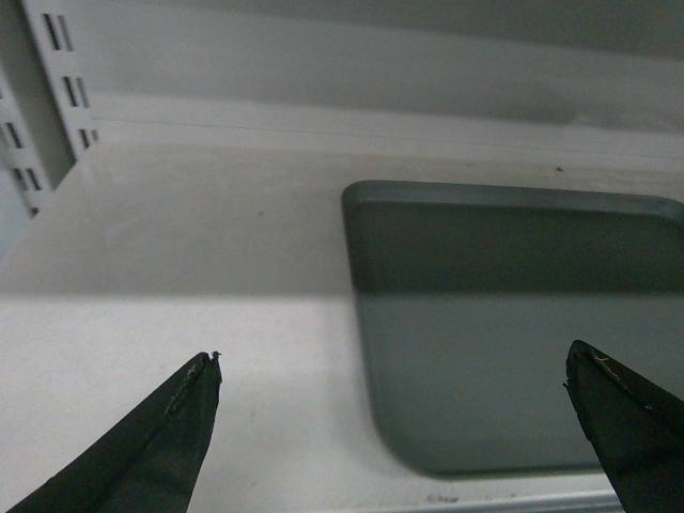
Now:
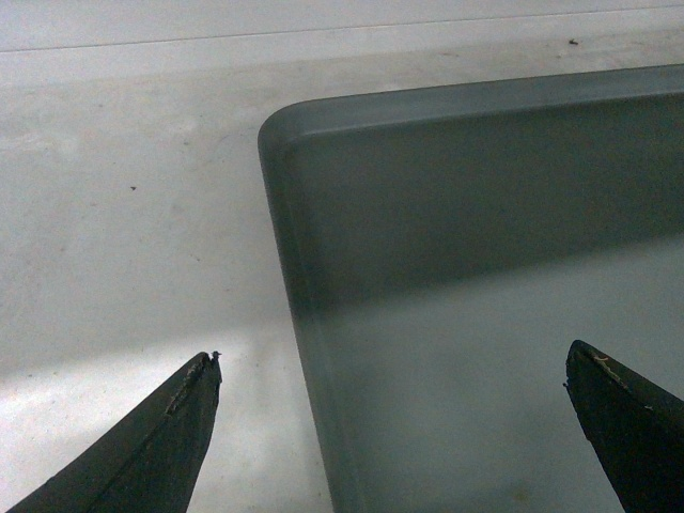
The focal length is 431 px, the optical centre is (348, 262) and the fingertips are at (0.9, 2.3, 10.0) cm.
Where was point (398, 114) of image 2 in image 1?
[429, 197]
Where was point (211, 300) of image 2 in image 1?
[304, 279]
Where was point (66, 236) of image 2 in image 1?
[223, 232]
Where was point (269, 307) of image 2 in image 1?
[338, 289]
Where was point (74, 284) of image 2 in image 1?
[227, 258]
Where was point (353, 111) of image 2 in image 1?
[401, 190]
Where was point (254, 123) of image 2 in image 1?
[336, 188]
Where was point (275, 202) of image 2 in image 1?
[348, 232]
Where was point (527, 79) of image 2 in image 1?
[522, 188]
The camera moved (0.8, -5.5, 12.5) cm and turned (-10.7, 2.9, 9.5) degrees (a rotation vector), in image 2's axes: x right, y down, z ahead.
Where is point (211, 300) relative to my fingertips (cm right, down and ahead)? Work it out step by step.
In image 1: (304, 279)
Lens distortion: small
With the camera's turn undone = (304, 279) rotated by (10.7, -2.9, -9.5) degrees = (278, 207)
Disparity in y = 207 - 300 = -93 px
Pixels from centre = 207 - 262 = -55 px
Depth = (focal length · move down - pixels from centre · move ahead) / disparity = (431 · (-5.5) - (-55) · 12.5) / (-93) = (-2370.5 - (-687.5)) / (-93) = -1683 / (-93) = 18.1 cm
Right of the camera = (x - centre x) · depth / focal length = (211 - 348) · 18.1 / 431 = -5.8 cm
Down from the camera = (y - centre y) · depth / focal length = (300 - 262) · 18.1 / 431 = 1.6 cm
Offset = (right, down, depth) - fingertips = (-5.8, 1.6, 18.1) - (0.9, 2.3, 10.0) = (-6.7, -0.7, 8.1) cm
If I closed now, would that point be between the fingertips? no
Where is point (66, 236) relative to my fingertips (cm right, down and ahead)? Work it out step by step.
In image 1: (223, 232)
Lens distortion: small
With the camera's turn undone = (223, 232) rotated by (10.7, -2.9, -9.5) degrees = (185, 172)
Disparity in x = 185 - 66 = 119 px
Pixels from centre = 185 - 348 = -163 px
Depth = (focal length · move right - pixels from centre · move ahead) / disparity = (431 · 0.8 - (-163) · 12.5) / 119 = (344.8 - (-2037.5)) / 119 = 2382.3 / 119 = 20.0 cm
Right of the camera = (x - centre x) · depth / focal length = (66 - 348) · 20.0 / 431 = -13.1 cm
Down from the camera = (y - centre y) · depth / focal length = (236 - 262) · 20.0 / 431 = -1.2 cm
Offset = (right, down, depth) - fingertips = (-13.1, -1.2, 20.0) - (0.9, 2.3, 10.0) = (-14.0, -3.5, 10.0) cm
If I closed now, would that point be between the fingertips? no
